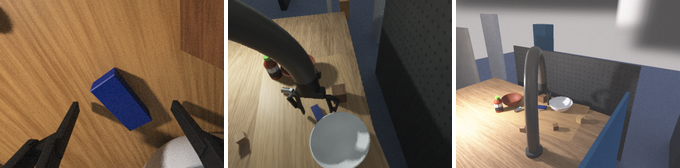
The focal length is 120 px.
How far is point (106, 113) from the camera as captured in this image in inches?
5.92

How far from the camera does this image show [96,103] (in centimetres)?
14.3

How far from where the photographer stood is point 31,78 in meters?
0.131

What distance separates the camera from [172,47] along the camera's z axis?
11.0 centimetres

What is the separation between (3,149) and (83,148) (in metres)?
0.127

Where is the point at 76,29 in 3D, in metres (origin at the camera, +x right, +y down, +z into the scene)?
(-0.031, -0.047, 0.107)

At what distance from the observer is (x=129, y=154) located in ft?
0.617

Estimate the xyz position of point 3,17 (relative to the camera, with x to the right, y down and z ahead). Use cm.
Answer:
(-9.1, -5.6, 10.4)

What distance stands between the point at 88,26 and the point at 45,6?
0.036 metres

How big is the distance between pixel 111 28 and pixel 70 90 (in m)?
0.078

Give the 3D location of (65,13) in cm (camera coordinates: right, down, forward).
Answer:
(-3.8, -5.8, 10.1)

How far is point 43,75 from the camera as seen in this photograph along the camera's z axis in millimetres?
129

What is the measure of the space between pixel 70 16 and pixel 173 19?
0.086 m

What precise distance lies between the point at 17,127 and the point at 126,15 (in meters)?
0.194

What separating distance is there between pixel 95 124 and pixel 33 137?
9.7 centimetres

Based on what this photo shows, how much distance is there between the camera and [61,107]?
148 millimetres

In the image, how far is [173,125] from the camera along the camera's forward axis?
0.511 ft

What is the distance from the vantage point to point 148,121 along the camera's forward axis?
129 mm
